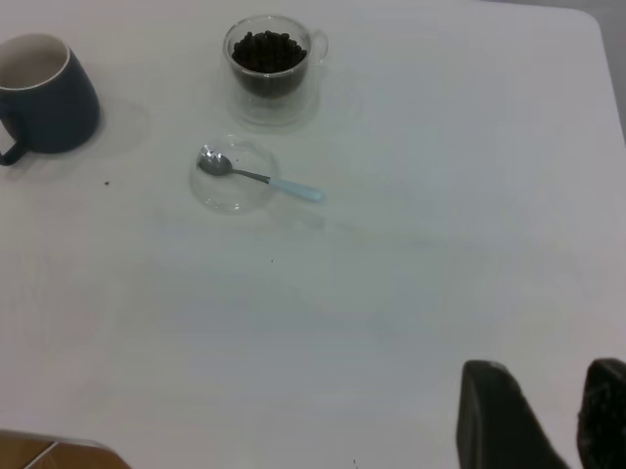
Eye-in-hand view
Could you work out the distance between pixel 598,348 and the spoon @ 259,177?
A) 334 millimetres
B) 202 millimetres
A) 334 millimetres
What distance separates the spoon @ 259,177 from the camera?
A) 582 millimetres
B) 888 millimetres
A) 582 millimetres
Quick one: depth of pixel 197,277?
A) 525 millimetres
B) 767 millimetres
C) 1122 millimetres
D) 359 millimetres
A) 525 millimetres
Looking at this photo, what's the depth of pixel 325,322?
A) 1323 millimetres
B) 502 millimetres
C) 2148 millimetres
D) 815 millimetres
B) 502 millimetres
Distance of pixel 598,348 from the lens?
A) 491 millimetres
B) 949 millimetres
A) 491 millimetres
Of pixel 607,125 and pixel 212,334, which is a longer way from the camera?
A) pixel 212,334
B) pixel 607,125
B) pixel 607,125
So how far away from us is pixel 300,411 in this picture?
A) 463 millimetres
B) 322 millimetres
A) 463 millimetres
